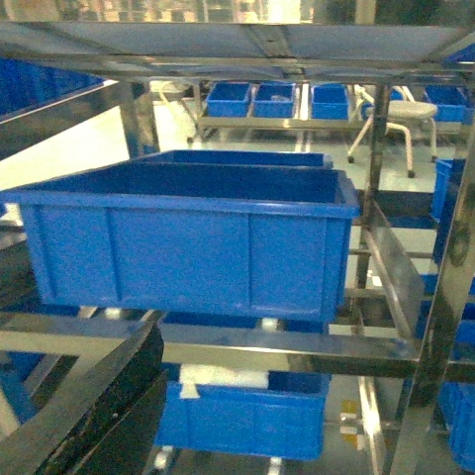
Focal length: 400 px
In the gripper's forward direction, the gap from the tips to the dark-blue crate seen at x=243, y=241 measures 0.37 meters.
Seen from the wrist camera, the dark-blue crate seen at x=243, y=241 is offset from the fingertips by 0.07 meters left.
